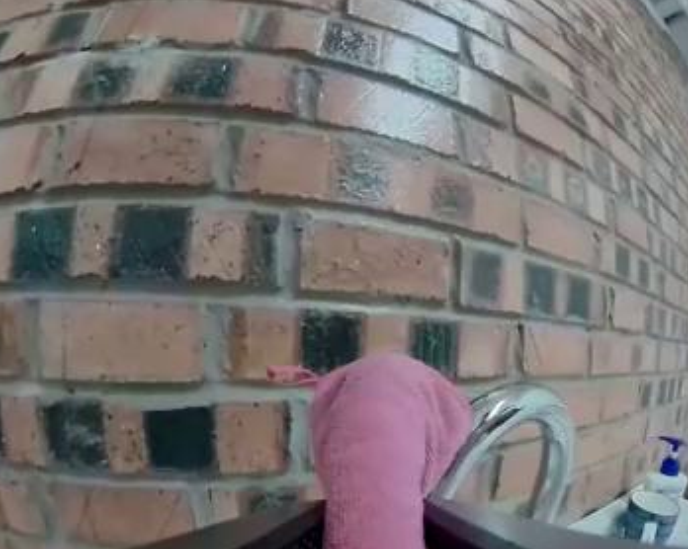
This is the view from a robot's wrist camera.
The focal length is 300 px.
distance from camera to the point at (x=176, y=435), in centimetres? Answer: roughly 15.6 centimetres
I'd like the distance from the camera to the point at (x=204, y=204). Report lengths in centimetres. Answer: roughly 18.4 centimetres
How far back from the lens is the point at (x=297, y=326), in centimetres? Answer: roughly 18.8 centimetres
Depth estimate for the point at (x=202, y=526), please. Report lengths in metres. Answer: roughly 0.147 metres
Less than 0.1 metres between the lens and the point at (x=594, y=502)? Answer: nope
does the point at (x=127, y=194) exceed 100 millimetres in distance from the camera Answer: yep
